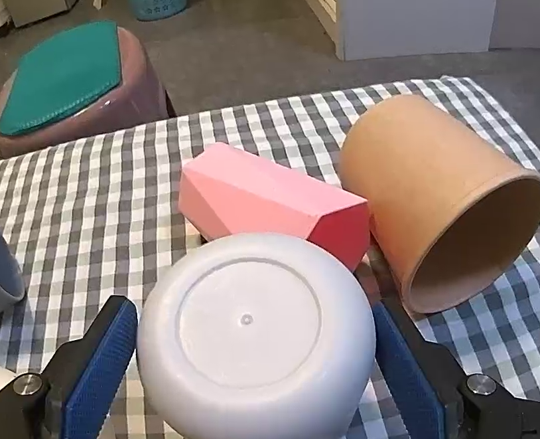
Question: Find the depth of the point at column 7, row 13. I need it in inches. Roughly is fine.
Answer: I'd say 77 inches.

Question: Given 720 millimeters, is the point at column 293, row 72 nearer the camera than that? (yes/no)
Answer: No

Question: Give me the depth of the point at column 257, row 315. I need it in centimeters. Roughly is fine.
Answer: The point at column 257, row 315 sits about 10 centimeters away.

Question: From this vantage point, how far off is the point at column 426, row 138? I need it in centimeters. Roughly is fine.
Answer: Estimated at 17 centimeters.

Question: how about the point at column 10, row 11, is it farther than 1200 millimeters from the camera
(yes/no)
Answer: Yes

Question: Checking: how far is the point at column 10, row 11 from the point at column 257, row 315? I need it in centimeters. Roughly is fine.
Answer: Estimated: 277 centimeters.

